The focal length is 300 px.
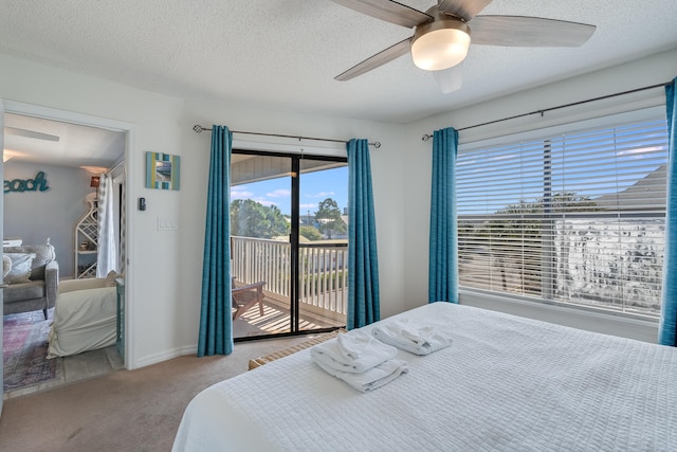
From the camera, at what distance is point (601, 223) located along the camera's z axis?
234 centimetres

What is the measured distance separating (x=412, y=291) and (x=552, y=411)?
2.60 metres

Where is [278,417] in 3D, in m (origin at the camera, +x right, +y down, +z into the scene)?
(-0.19, 0.61, 0.96)

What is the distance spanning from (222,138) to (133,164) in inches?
30.9

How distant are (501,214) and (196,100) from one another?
3.14 m

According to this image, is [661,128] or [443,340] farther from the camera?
[661,128]

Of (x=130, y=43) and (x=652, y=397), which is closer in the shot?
(x=652, y=397)

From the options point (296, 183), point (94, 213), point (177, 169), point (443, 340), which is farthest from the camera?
point (94, 213)

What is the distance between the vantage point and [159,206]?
2750mm

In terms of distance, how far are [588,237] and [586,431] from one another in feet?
6.56

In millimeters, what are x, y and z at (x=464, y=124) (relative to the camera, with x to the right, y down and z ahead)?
(1308, -1051, 3111)

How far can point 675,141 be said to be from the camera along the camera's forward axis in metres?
1.95

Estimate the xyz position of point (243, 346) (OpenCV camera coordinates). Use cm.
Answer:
(-96, 123, 306)

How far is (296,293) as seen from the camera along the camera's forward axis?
3.37 metres

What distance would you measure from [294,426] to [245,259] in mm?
2664

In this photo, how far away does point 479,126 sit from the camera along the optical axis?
117 inches

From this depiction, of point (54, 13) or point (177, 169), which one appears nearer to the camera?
point (54, 13)

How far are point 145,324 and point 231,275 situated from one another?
0.82 meters

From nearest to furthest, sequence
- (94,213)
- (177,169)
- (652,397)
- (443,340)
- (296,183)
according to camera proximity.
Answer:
(652,397), (443,340), (177,169), (296,183), (94,213)

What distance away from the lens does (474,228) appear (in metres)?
3.10

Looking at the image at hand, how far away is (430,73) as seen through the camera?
2340mm

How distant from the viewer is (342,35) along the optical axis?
6.20 ft

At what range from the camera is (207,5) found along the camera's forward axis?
1.63 meters
